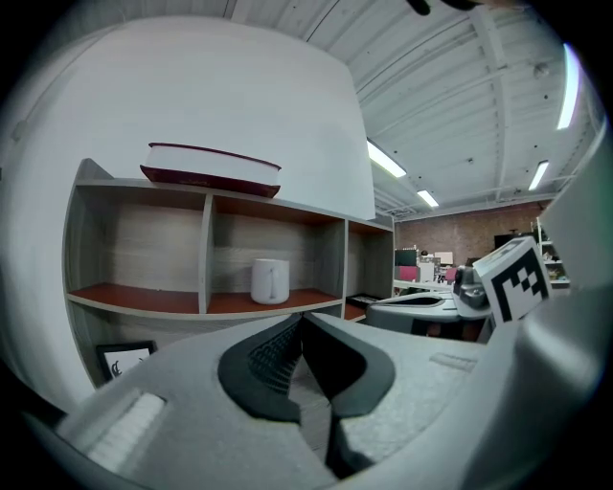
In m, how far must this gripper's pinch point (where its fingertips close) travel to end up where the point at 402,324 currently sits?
0.092

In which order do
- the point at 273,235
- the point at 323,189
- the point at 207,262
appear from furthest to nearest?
the point at 323,189
the point at 273,235
the point at 207,262

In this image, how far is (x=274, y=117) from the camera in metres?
0.414

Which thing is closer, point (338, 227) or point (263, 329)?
point (263, 329)

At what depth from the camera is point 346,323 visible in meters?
0.086

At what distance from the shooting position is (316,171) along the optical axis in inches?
19.09

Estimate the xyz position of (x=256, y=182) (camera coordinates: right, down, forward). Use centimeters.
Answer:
(-7.7, -9.5, 21.0)

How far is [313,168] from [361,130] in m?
0.517

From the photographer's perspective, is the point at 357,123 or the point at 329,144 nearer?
the point at 329,144

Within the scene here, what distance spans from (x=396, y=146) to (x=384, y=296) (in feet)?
8.381

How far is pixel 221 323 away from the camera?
1.005 ft

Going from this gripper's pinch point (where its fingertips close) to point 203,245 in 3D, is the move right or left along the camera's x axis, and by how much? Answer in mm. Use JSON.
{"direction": "left", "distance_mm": 172}

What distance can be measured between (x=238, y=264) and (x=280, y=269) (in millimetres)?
134

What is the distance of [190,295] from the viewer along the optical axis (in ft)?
0.861

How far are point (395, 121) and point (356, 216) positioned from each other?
6.577 ft

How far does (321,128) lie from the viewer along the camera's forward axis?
1.700 ft

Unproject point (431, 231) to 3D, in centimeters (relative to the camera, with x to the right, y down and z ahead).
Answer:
(418.1, -39.5, 390.9)

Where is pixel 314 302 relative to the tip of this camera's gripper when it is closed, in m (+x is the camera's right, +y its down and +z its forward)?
(0.012, 0.082, 0.202)

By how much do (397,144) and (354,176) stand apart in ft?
7.183

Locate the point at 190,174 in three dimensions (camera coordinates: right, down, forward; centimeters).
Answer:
(-16.7, -9.9, 16.5)

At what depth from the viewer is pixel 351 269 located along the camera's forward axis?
543mm

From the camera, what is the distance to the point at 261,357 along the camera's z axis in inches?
2.40

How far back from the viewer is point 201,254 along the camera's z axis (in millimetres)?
202

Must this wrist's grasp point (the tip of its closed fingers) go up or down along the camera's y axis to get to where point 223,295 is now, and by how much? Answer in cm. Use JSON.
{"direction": "down", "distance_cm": 7.1}

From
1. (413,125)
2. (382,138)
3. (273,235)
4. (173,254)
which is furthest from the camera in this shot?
(382,138)

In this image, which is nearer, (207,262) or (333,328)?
(333,328)

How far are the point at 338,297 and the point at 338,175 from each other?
1.482ft
